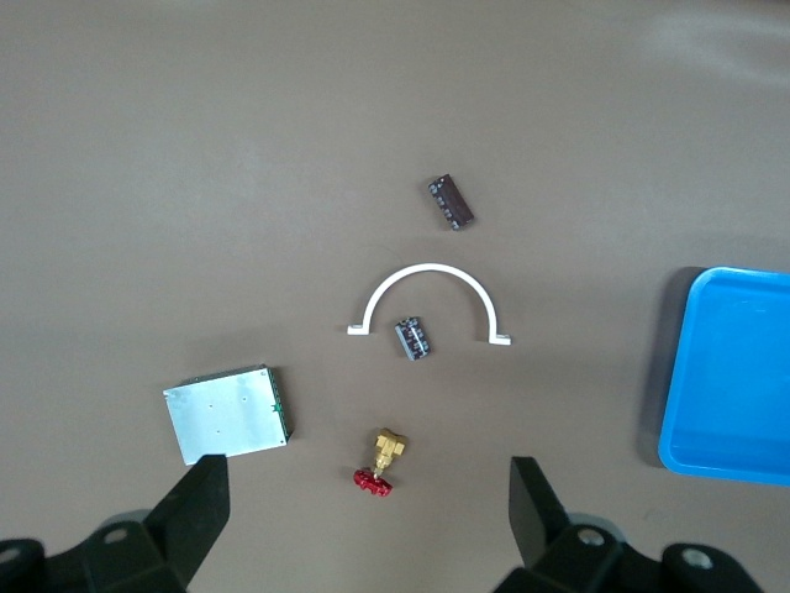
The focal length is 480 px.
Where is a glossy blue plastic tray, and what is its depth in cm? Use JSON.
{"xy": [725, 429], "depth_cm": 61.8}
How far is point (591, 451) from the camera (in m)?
0.623
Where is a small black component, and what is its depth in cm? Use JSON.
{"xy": [451, 203], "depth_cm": 56.0}
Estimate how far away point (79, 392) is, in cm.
60.6
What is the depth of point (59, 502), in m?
0.623
